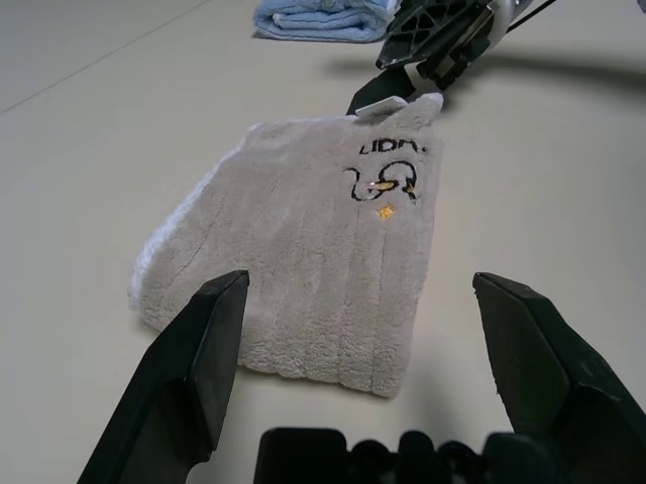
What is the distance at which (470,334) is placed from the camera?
184 mm

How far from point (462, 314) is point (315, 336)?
0.078 metres

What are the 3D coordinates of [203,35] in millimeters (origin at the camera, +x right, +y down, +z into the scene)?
(-162, -283, 533)

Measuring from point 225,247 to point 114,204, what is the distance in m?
0.131

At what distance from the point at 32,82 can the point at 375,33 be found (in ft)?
1.328

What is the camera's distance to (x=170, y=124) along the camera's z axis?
0.355 metres

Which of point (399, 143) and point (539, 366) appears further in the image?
point (399, 143)

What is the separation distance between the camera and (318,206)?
206 millimetres

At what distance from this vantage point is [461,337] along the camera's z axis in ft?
0.601

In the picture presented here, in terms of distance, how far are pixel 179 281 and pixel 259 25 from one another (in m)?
0.422

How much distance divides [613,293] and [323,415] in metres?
0.152

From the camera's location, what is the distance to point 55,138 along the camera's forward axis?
0.356 m

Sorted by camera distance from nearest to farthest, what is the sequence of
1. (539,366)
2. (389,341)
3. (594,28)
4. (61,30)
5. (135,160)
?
1. (539,366)
2. (389,341)
3. (135,160)
4. (594,28)
5. (61,30)

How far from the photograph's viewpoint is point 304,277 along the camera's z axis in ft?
0.577

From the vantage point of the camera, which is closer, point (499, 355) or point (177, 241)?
point (499, 355)

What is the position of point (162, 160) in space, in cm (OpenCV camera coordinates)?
(-12.7, -6.7, 31.3)

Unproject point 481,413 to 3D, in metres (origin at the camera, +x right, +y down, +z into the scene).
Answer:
(0.063, 0.067, 0.158)

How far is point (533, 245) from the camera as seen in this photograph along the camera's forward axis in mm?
219

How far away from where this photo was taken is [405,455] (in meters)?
0.061

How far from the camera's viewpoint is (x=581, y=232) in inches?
8.82

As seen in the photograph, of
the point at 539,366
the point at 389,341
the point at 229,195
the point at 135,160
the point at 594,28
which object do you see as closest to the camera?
the point at 539,366

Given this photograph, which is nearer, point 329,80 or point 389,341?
point 389,341

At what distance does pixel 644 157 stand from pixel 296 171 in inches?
9.35
